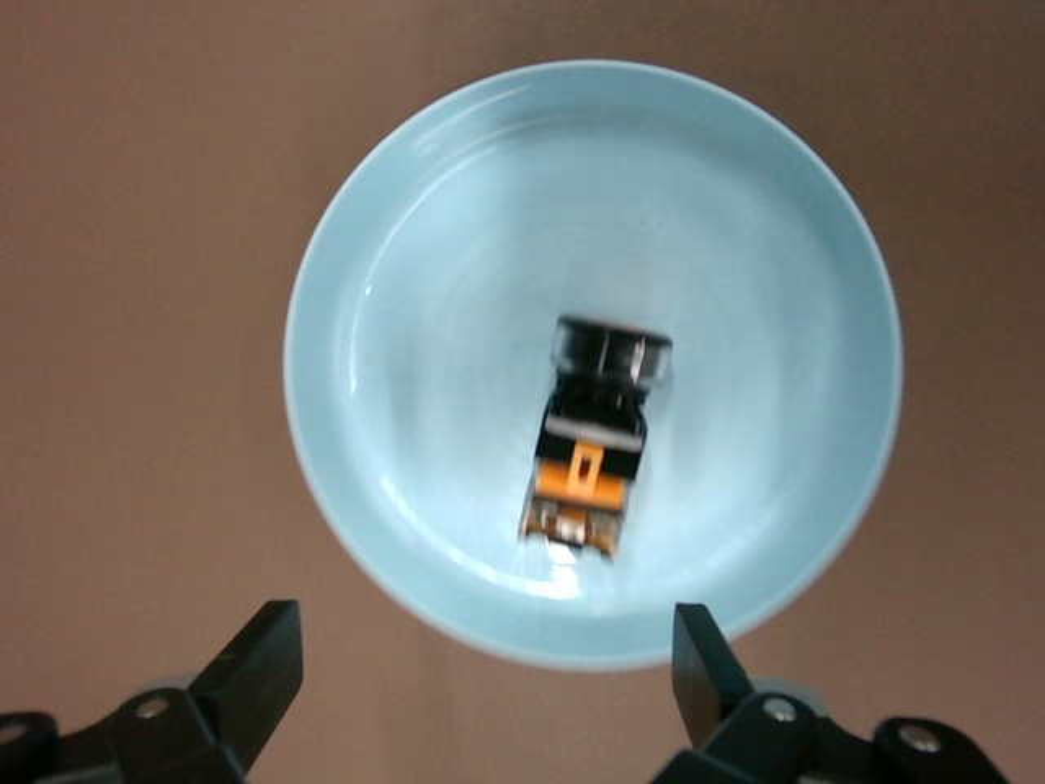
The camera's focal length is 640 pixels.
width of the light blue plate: 7.3 in
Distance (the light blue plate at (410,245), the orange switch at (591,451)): 3.4 in
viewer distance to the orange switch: 7.1 in
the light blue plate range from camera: 7.9 in
